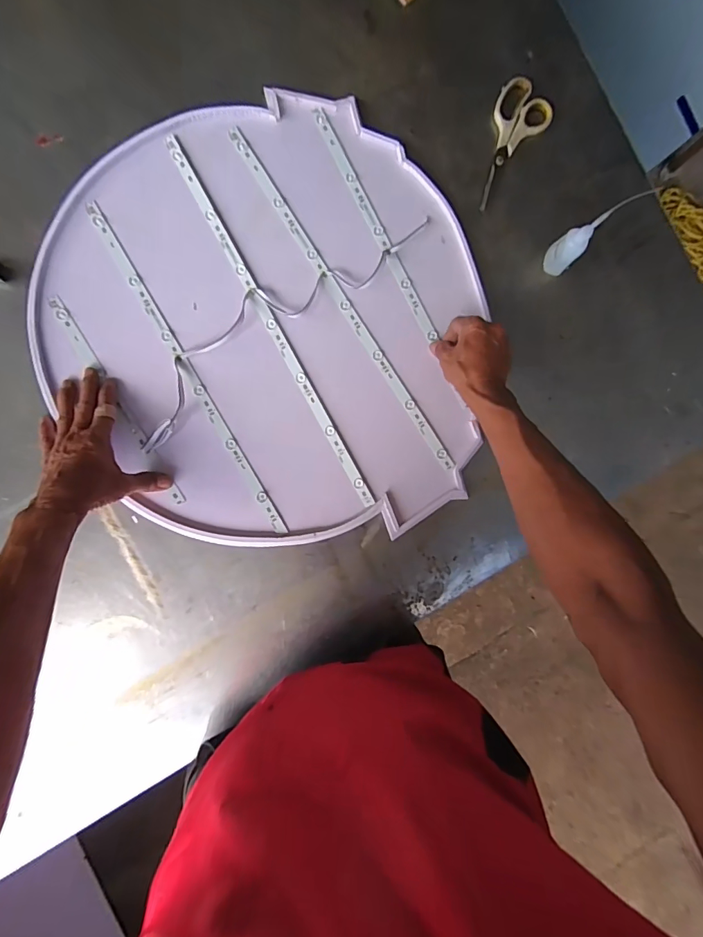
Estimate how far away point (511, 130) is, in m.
0.594
